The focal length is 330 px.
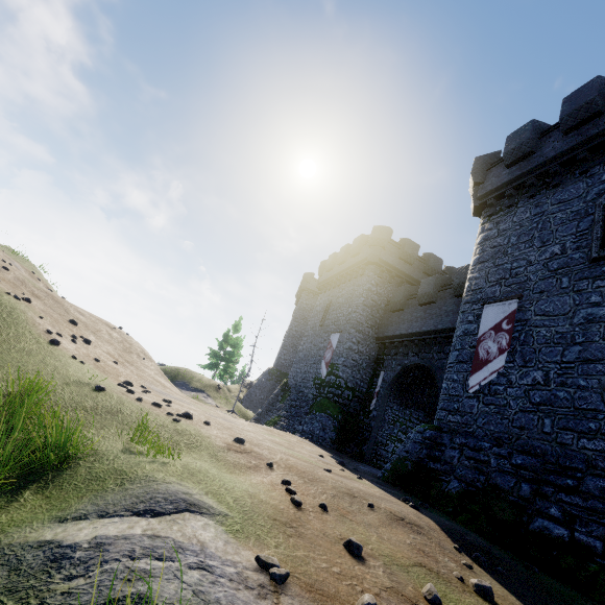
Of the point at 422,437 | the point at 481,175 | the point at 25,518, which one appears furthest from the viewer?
the point at 481,175

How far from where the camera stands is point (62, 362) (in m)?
8.52

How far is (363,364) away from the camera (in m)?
24.8

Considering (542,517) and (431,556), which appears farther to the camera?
(542,517)

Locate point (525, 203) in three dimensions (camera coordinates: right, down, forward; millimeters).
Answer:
(9912, -4379, 14985)

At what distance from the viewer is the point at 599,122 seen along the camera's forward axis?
42.1 feet

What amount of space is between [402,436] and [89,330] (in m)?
19.2

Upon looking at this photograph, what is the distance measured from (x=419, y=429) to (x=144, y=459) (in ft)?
37.7

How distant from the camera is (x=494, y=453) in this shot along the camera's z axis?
10.8 m

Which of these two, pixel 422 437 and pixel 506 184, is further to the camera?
pixel 506 184

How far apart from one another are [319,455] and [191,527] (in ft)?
32.0

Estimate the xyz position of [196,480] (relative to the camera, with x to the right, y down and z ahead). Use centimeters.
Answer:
(-159, 267, 499)

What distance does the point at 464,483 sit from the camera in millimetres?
10938

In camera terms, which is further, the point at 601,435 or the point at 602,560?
the point at 601,435

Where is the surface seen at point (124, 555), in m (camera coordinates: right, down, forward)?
(-1.66, 2.35, 3.09)

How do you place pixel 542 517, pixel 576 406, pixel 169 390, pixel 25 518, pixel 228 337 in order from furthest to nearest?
pixel 228 337
pixel 169 390
pixel 576 406
pixel 542 517
pixel 25 518

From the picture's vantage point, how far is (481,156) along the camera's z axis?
18.3m

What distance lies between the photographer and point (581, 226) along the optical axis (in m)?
12.1

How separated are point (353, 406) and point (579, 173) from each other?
17971 millimetres

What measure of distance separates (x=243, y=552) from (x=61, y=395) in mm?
5390

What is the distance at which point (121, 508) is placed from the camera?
3.89 metres

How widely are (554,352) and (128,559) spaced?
1256cm

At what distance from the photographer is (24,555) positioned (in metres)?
3.13
